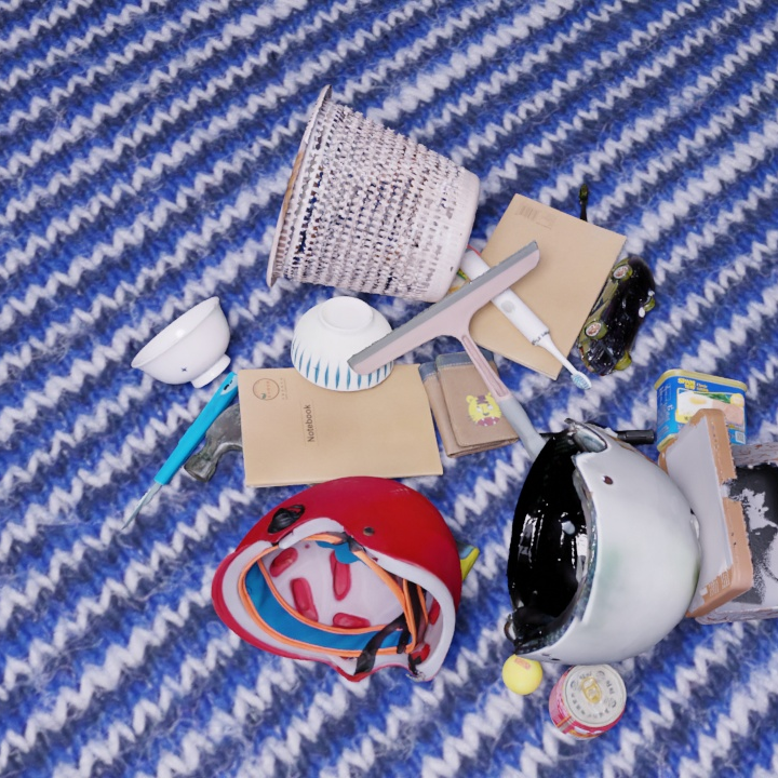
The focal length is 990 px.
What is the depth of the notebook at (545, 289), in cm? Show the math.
Opposite edges: (568, 214), (500, 355)
Physical size across the line of sight ≈ 18.5 cm
Apparent size = sqrt((568 - 500)^2 + (355 - 214)^2) = 157 px
Distance = focal length * physical size / apparent size = 990 * 18.5 / 157 = 116.7 cm
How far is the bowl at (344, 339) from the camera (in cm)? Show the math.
Opposite edges: (292, 363), (392, 363)
Physical size across the line of sight ≈ 11.1 cm
Apparent size = 392 - 292 = 100 px
Distance = focal length * physical size / apparent size = 990 * 11.1 / 100 = 109.9 cm
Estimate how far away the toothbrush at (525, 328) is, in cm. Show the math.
Opposite edges: (462, 257), (586, 389)
Physical size across the line of sight ≈ 20.6 cm
Apparent size = sqrt((586 - 462)^2 + (389 - 257)^2) = 181 px
Distance = focal length * physical size / apparent size = 990 * 20.6 / 181 = 112.7 cm
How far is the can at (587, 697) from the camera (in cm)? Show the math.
Opposite edges: (548, 701), (626, 701)
Physical size across the line of sight ≈ 7.5 cm
Apparent size = 626 - 548 = 78 px
Distance = focal length * physical size / apparent size = 990 * 7.5 / 78 = 95.2 cm
